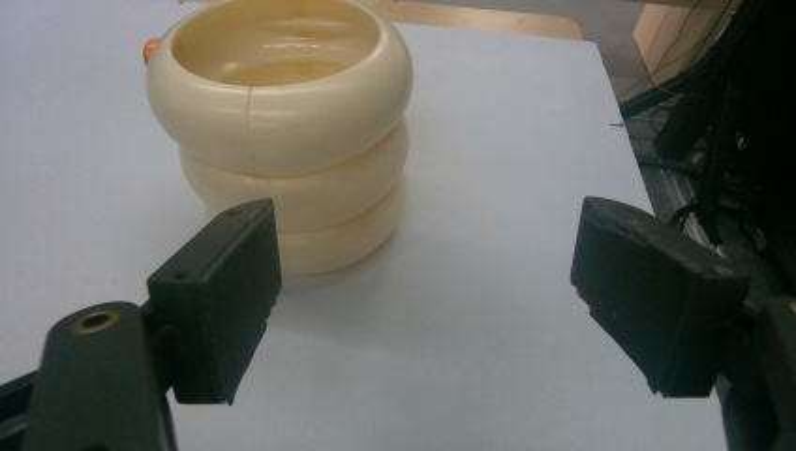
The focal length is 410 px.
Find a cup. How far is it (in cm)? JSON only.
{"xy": [282, 141], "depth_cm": 13.3}
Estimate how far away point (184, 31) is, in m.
0.158
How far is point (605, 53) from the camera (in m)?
1.937
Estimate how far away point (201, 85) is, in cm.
13.0
